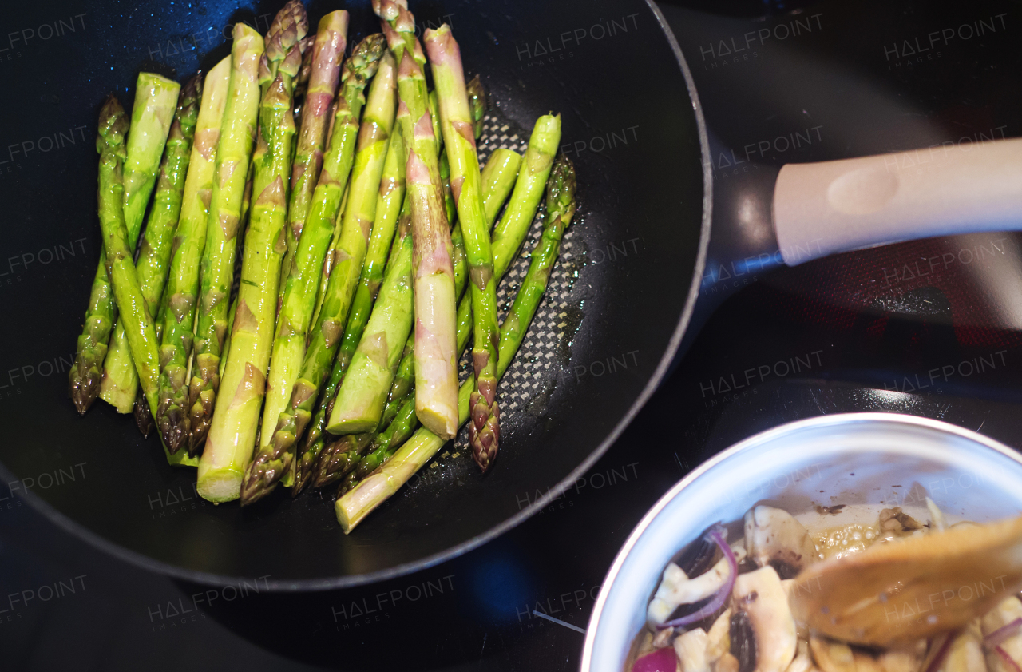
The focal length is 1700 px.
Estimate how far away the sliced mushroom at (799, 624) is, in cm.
50.7
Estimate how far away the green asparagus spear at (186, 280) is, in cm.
53.8
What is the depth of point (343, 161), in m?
0.553
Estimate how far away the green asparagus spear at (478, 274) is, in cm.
54.0
